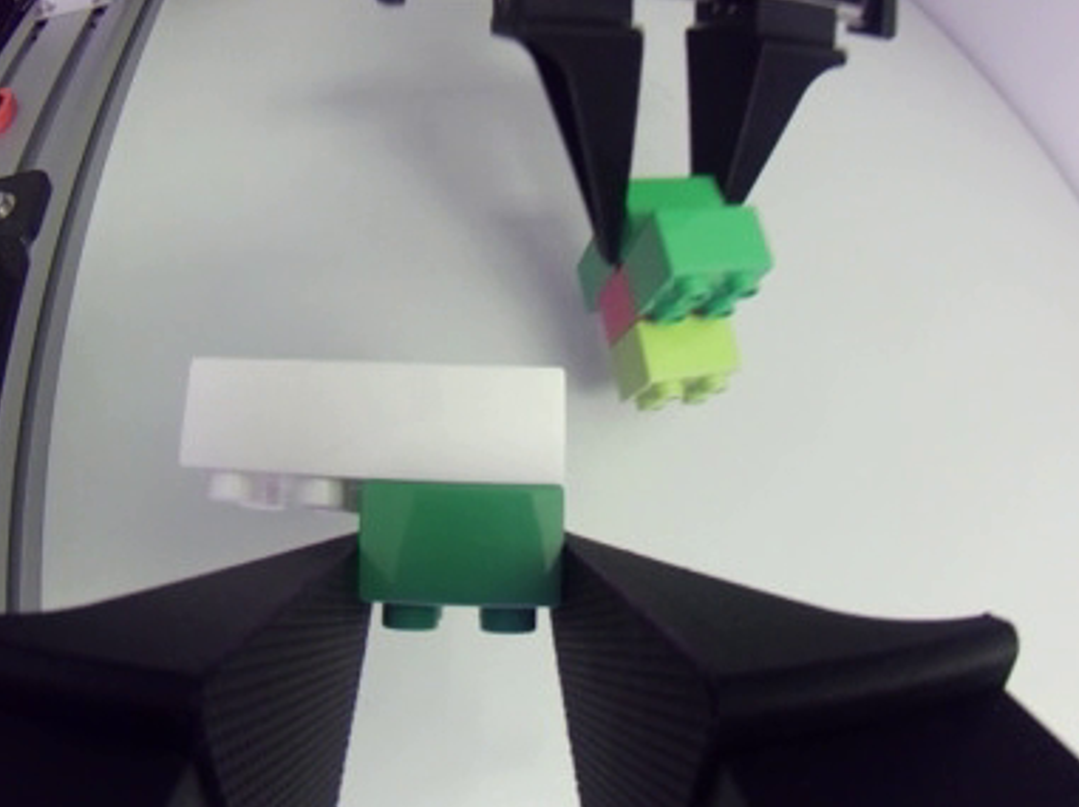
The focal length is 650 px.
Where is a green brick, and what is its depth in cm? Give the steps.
Pixel: (468, 530)
Edge pixels: (458, 603), (462, 484)
Size in pixels = sqrt((462 - 458)**2 + (603 - 484)**2) = 119 px
Physical size ~ 1.9 cm
Distance = focal length * physical size / size in pixels = 650 * 1.9 / 119 = 10.4 cm
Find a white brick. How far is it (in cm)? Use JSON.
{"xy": [375, 417], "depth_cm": 10.5}
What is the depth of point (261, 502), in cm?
10.5
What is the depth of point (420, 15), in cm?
36.4
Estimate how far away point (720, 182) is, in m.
0.178
